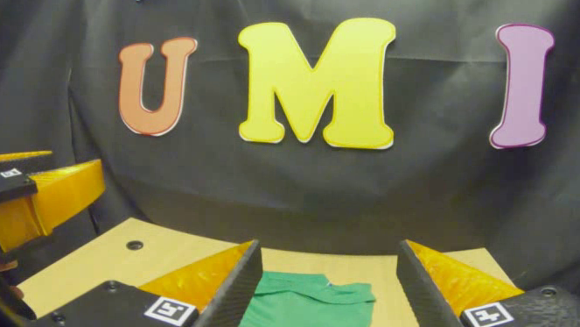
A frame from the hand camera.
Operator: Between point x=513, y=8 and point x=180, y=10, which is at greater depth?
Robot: Point x=180, y=10
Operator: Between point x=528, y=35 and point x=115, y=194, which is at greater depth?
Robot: Point x=115, y=194
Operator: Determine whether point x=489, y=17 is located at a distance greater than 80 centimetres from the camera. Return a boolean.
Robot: False
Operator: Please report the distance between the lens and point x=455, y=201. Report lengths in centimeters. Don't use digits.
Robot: Fifty-seven centimetres
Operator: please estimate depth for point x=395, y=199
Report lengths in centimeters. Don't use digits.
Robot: Fifty-nine centimetres
